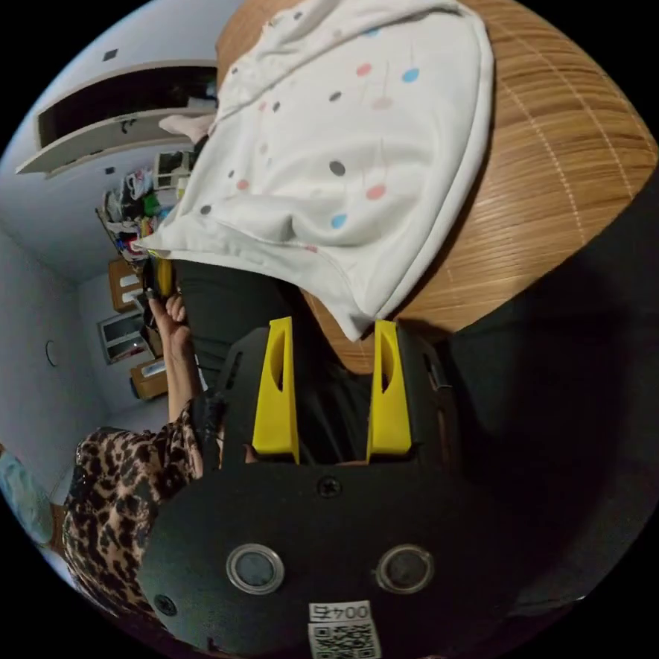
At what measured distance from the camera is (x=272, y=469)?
0.05m

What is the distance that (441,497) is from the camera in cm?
4.0

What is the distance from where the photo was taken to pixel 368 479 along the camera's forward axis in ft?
0.15

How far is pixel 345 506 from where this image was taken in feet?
0.13

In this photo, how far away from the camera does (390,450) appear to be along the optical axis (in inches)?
2.36

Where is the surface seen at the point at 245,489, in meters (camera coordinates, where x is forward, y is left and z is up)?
(0.043, 0.023, -0.042)

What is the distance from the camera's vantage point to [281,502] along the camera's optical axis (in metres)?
0.04

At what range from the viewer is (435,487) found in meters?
0.04

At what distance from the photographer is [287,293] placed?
31.8cm

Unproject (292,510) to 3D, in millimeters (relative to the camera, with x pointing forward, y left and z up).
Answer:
(40, 10, -44)

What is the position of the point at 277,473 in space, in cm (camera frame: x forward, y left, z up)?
(4.7, 1.4, -3.8)

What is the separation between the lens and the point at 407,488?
43 mm
